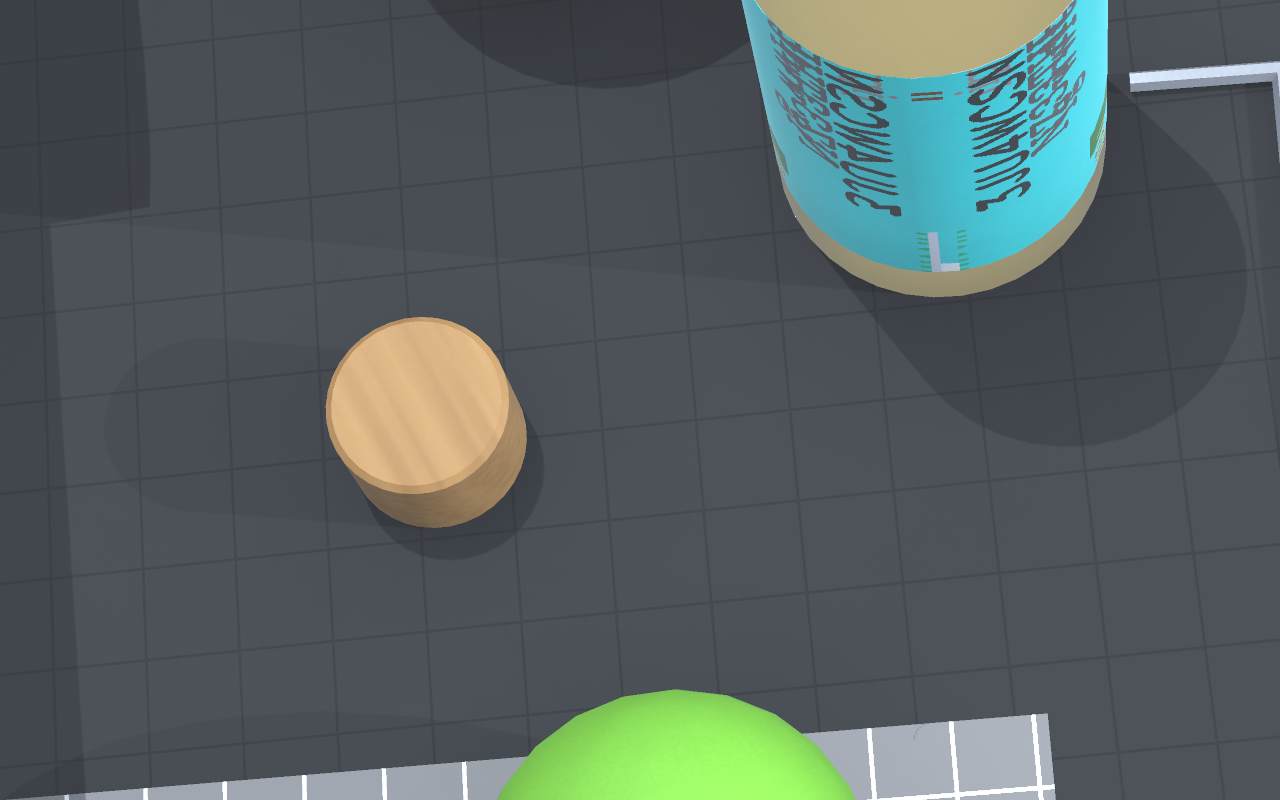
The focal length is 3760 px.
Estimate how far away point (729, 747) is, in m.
0.652
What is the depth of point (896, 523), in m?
0.723
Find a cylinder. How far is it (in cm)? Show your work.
Position in the image: (426, 422)
Endpoints: (369, 333), (486, 509)
Span in pixels = sqrt((486 - 369)**2 + (509 - 333)**2) = 211 px
Real span ~ 4.1 cm
Depth = focal length * real span / span in pixels = 3760 * 4.1 / 211 = 73.1 cm
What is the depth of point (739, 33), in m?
0.758
